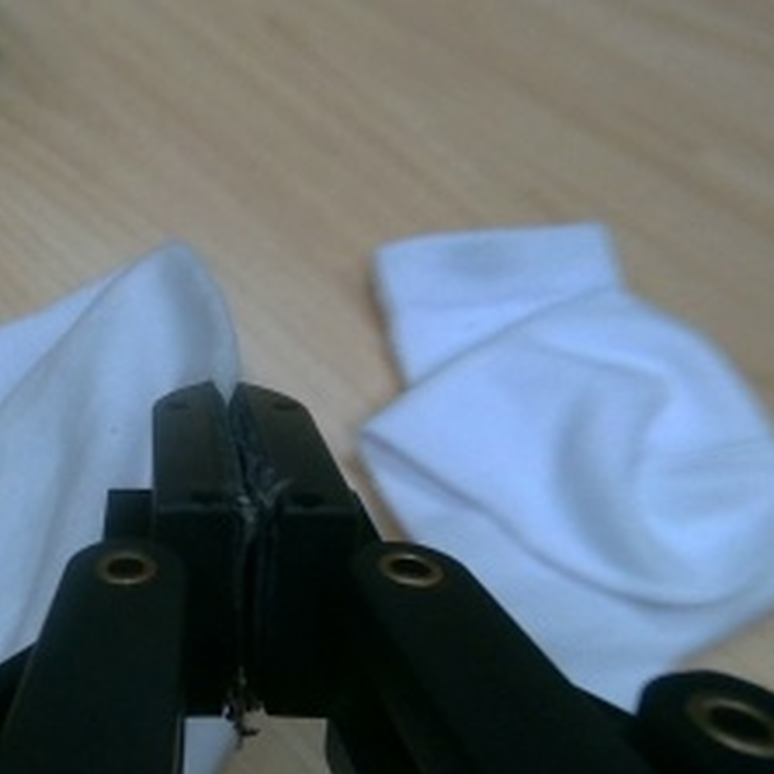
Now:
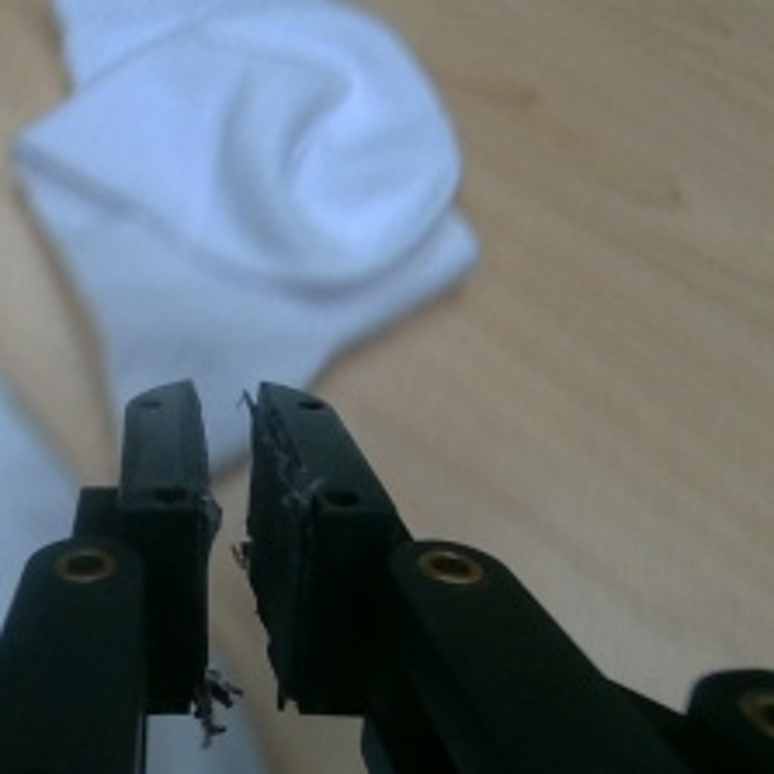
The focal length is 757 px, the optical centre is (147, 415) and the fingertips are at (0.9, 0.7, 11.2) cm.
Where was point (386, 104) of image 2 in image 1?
[712, 421]
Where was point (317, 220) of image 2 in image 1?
[659, 534]
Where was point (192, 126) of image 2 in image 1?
[529, 432]
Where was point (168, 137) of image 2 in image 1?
[509, 440]
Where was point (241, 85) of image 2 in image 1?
[578, 399]
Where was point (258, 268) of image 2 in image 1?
[608, 581]
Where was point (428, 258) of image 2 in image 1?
[768, 584]
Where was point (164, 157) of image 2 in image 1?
[505, 460]
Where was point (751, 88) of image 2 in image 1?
out of view
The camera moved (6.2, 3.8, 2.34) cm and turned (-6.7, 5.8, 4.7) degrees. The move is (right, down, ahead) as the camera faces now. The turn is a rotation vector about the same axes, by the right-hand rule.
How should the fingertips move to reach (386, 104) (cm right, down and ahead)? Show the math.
In image 1: (712, 421)
Lens distortion: small
Corrected for the turn = (712, 421) rotated by (6.7, -5.8, -4.7) degrees = (600, 294)
Parallax in x = 600 - 386 = 214 px
Pixels from centre = 600 - 147 = 453 px
Depth = (focal length * move right - pixels from centre * move ahead) / parallax = (757 * 6.2 - 453 * 2.34) / 214 = (4693.4 - 1060.02) / 214 = 3633.38 / 214 = 17.0 cm
Right of the camera = (x - centre x) * depth / focal length = (386 - 147) * 17.0 / 757 = 5.4 cm
Down from the camera = (y - centre y) * depth / focal length = (104 - 415) * 17.0 / 757 = -7.0 cm
From the fingertips = (right, down, depth) - fingertips = (5.4, -7.0, 17.0) - (0.9, 0.7, 11.2) = (4.5, -7.7, 5.8) cm
If I closed now, would that point be between the fingertips? no
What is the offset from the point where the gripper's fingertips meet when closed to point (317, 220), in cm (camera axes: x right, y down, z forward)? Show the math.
In image 1: (659, 534)
Lens distortion: small
Corrected for the turn = (659, 534) rotated by (6.7, -5.8, -4.7) degrees = (555, 404)
Parallax in x = 555 - 317 = 238 px
Pixels from centre = 555 - 147 = 408 px
Depth = (focal length * move right - pixels from centre * move ahead) / parallax = (757 * 6.2 - 408 * 2.34) / 238 = (4693.4 - 954.72) / 238 = 3738.68 / 238 = 15.7 cm
Right of the camera = (x - centre x) * depth / focal length = (317 - 147) * 15.7 / 757 = 3.5 cm
Down from the camera = (y - centre y) * depth / focal length = (220 - 415) * 15.7 / 757 = -4.0 cm
From the fingertips = (right, down, depth) - fingertips = (3.5, -4.0, 15.7) - (0.9, 0.7, 11.2) = (2.6, -4.7, 4.5) cm
If I closed now, would that point be between the fingertips? no
